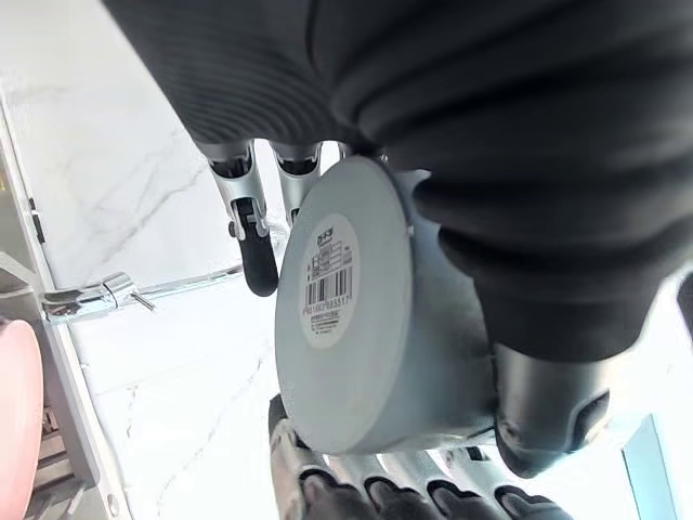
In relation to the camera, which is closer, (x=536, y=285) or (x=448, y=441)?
(x=536, y=285)

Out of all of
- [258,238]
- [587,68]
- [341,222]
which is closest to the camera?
[587,68]

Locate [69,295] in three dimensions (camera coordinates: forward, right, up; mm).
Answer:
(359, -313, -30)

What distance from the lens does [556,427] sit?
0.078 meters

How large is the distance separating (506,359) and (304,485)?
7.4 centimetres

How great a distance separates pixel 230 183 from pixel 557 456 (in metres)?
0.139

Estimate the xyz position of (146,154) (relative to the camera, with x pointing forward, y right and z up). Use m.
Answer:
(0.536, -0.340, 0.185)

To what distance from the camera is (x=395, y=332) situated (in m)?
0.076

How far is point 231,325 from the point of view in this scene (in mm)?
570

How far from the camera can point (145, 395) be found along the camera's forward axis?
0.497m

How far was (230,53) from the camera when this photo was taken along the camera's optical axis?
0.074 m

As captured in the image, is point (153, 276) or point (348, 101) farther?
point (153, 276)

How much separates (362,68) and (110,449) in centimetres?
61.3

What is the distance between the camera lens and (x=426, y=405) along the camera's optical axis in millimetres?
80

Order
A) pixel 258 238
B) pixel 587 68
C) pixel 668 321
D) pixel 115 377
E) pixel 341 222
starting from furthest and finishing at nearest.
pixel 115 377
pixel 258 238
pixel 341 222
pixel 668 321
pixel 587 68

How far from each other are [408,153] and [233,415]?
1.972ft

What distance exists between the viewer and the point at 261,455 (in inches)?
22.51

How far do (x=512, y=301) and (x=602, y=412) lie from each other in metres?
0.044

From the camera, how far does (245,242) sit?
0.149 m

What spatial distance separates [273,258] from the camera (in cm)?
15.9

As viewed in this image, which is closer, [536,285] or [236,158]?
[536,285]

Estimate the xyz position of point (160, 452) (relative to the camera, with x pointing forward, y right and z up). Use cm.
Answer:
(49.8, -29.6, -27.9)
